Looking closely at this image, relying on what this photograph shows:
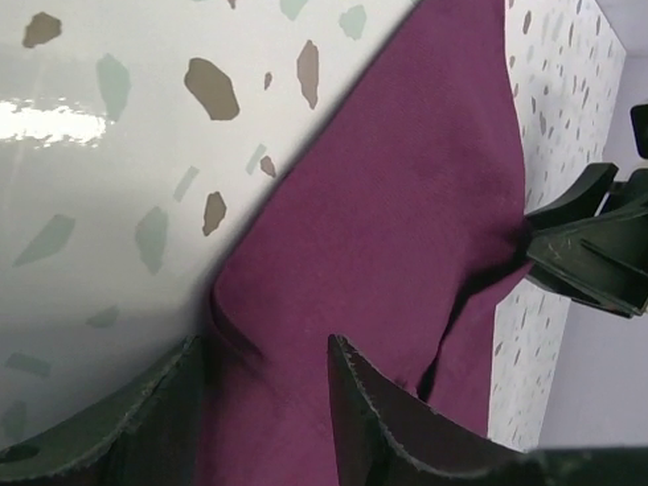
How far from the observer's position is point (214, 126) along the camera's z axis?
5.45 inches

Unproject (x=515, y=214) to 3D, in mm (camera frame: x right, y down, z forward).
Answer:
(125, -18, 345)

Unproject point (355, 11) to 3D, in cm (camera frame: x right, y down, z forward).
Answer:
(1.1, -8.0, 18.1)

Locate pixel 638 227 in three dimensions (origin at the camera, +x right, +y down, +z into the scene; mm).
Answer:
(190, -9, 321)

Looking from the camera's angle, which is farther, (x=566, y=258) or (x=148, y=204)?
(x=566, y=258)

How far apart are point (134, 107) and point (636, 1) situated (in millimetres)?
519

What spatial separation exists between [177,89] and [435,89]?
0.15 metres

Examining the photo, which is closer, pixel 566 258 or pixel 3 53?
pixel 3 53

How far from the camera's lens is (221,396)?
15.9 cm

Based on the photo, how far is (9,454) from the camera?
68mm

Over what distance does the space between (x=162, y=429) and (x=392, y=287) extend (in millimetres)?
167

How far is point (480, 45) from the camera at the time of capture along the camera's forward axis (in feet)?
0.89

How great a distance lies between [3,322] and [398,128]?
0.17 metres

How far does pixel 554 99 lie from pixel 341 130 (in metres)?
0.32

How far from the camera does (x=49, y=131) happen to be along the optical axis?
10.2 centimetres

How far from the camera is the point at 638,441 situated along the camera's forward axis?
0.76m

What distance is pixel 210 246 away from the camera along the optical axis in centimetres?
14.6

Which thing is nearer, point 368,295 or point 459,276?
point 368,295

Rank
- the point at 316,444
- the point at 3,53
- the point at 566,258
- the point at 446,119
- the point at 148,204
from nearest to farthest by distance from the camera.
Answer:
the point at 3,53 → the point at 148,204 → the point at 316,444 → the point at 446,119 → the point at 566,258

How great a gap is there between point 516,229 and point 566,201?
0.168 feet

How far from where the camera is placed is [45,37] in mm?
98

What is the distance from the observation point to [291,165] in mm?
169

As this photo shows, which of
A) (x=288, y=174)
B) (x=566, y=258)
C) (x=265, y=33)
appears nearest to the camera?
(x=265, y=33)
